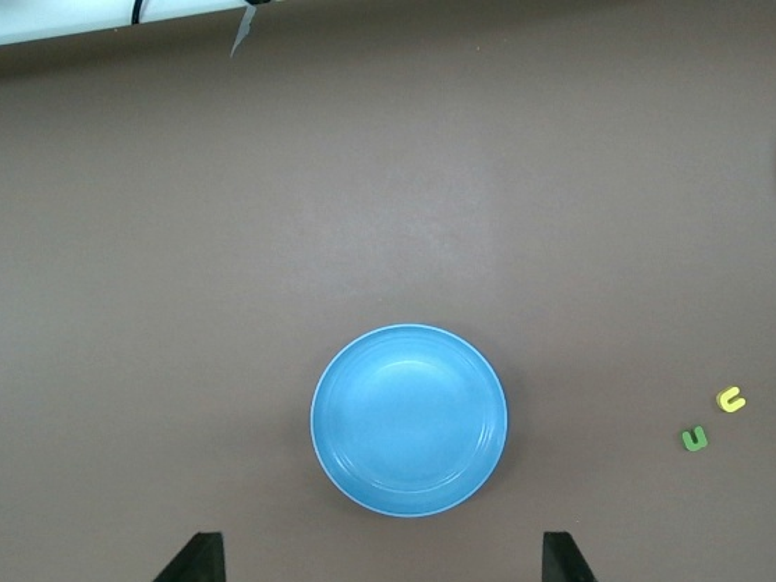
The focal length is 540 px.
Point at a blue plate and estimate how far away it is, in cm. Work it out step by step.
Position in the image: (407, 414)
Edge pixels: (311, 420), (506, 420)
Apparent span = 506 - 311 = 195 px
Physical span ≈ 19.7 cm
Distance = focal length × physical span / apparent span = 540 × 19.7 / 195 = 54.6 cm
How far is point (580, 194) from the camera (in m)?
0.556
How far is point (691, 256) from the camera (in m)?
0.562
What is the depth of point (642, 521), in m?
0.580
